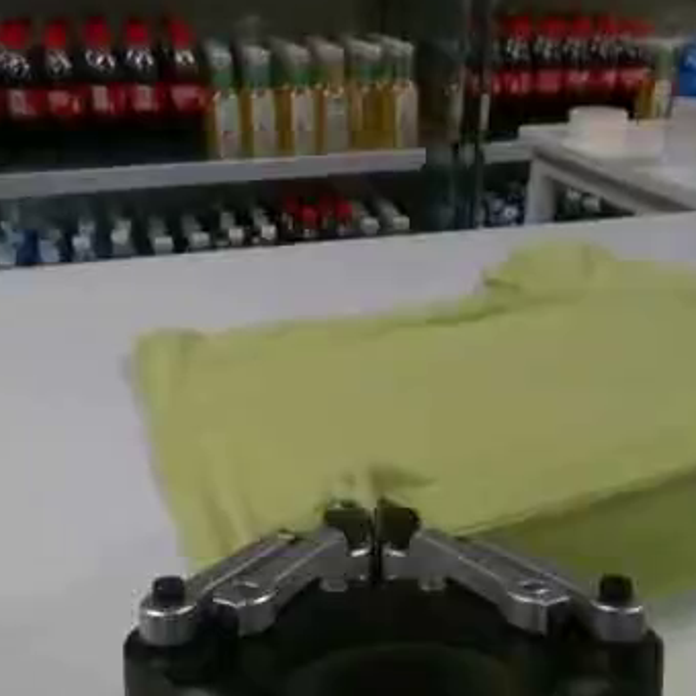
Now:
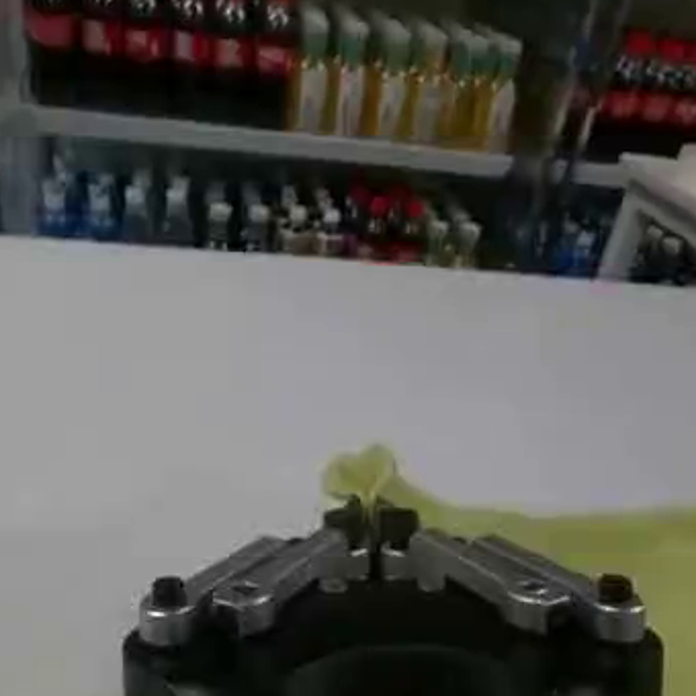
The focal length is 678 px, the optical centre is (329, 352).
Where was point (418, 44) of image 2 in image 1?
[318, 61]
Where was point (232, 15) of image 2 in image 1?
[142, 63]
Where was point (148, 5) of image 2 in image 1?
[63, 67]
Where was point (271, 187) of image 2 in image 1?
[209, 215]
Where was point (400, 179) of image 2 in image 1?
[328, 187]
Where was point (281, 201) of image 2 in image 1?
[220, 226]
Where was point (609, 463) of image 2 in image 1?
[469, 360]
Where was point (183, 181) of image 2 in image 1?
[125, 222]
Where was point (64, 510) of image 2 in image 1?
[14, 455]
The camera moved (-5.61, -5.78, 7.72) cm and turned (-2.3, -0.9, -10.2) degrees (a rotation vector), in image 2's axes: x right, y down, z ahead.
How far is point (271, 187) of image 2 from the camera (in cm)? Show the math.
Match in image 1: (209, 215)
Lens distortion: small
Corrected for the turn = (209, 215) rotated by (2.3, 0.9, 10.2) degrees = (248, 169)
Parallax in x = 248 - 271 = -23 px
Pixels from centre = 248 - 329 = -81 px
Depth = (focal length * move right - pixels from centre * move ahead) / parallax = (678 * (-5.61) - (-81) * 7.72) / (-23) = (-3803.58 - (-625.32)) / (-23) = -3178.26 / (-23) = 138.2 cm
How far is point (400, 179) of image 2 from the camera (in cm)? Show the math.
Match in image 1: (328, 187)
Lens distortion: small
Corrected for the turn = (328, 187) rotated by (2.3, 0.9, 10.2) degrees = (371, 161)
Parallax in x = 371 - 400 = -29 px
Pixels from centre = 371 - 329 = 42 px
Depth = (focal length * move right - pixels from centre * move ahead) / parallax = (678 * (-5.61) - 42 * 7.72) / (-29) = (-3803.58 - 324.24) / (-29) = -4127.82 / (-29) = 142.3 cm
